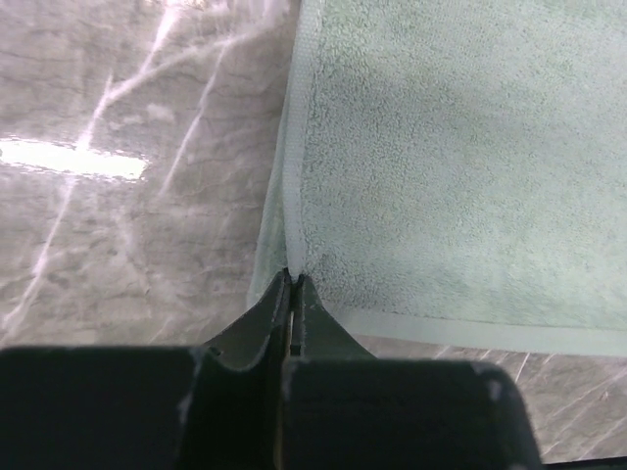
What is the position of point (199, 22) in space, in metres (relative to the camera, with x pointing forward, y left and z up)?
(0.126, 0.037, 0.071)

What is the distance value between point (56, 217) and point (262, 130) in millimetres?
83

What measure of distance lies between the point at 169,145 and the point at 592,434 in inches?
14.69

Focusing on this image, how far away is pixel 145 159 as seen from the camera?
14.0 centimetres

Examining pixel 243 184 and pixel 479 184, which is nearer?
pixel 243 184

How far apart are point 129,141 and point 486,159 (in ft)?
0.477

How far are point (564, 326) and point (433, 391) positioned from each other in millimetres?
242

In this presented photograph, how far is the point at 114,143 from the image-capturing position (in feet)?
0.443

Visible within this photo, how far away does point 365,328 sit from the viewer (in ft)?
0.620

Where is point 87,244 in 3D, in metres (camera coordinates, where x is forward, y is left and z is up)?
(0.148, 0.087, -0.003)

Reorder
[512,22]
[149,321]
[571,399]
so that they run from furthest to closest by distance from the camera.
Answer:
[571,399]
[149,321]
[512,22]

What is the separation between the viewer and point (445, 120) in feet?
0.511

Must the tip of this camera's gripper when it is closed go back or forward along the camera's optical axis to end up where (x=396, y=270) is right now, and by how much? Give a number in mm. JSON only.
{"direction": "forward", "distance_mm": 30}

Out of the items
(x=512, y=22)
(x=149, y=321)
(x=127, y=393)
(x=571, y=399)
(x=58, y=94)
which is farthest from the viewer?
(x=571, y=399)

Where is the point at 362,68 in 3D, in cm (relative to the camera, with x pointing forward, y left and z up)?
(14.1, -1.9, 6.3)

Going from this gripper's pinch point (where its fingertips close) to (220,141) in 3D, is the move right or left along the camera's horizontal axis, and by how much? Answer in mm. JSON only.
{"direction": "left", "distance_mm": 28}

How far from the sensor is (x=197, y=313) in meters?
0.172

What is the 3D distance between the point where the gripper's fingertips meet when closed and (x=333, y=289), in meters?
0.030

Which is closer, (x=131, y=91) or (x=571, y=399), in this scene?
(x=131, y=91)

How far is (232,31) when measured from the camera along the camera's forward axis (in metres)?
0.129

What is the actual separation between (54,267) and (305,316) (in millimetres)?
111

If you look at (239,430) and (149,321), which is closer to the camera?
(239,430)

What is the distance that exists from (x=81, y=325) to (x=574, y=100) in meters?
0.234

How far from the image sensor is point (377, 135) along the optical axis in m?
0.153

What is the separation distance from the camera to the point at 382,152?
0.156 metres

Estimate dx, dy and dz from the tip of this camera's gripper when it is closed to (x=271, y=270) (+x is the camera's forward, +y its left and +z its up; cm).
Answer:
(2.0, 1.2, 0.3)

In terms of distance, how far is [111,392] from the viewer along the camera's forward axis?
0.032 m
